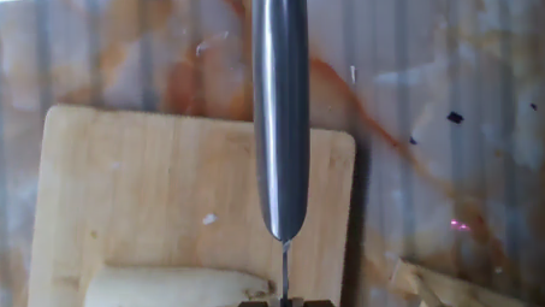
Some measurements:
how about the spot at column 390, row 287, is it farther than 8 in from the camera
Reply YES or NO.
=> YES
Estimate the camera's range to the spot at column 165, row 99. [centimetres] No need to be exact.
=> Close to 43 cm.
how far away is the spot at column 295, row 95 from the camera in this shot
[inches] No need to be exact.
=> About 6 in.
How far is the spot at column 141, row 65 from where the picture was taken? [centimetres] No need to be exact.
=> About 43 cm.
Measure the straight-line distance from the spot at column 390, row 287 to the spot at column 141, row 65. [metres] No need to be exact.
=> That's roughly 0.26 m.
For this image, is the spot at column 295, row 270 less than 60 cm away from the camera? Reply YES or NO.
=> YES
